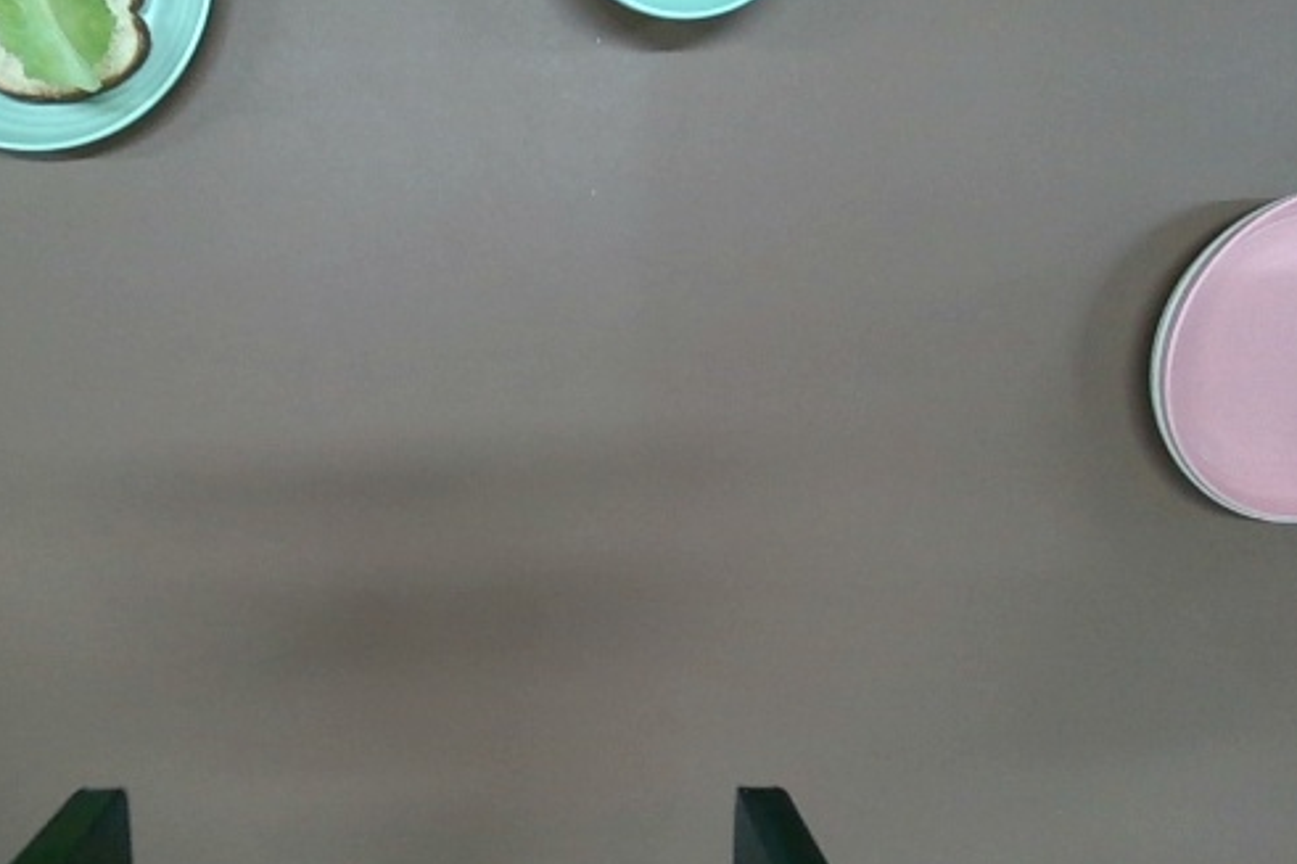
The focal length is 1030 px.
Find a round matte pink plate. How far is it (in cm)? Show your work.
Location: (1245, 344)
Opposite edges: (1244, 220), (1244, 513)
Apparent span = 513 − 220 = 293 px
Real span ≈ 17.6 cm
Distance from the camera = focal length × real span / apparent span = 1030 × 17.6 / 293 = 61.9 cm
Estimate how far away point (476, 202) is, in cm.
57.9
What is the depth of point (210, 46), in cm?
55.9
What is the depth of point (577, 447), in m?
0.607
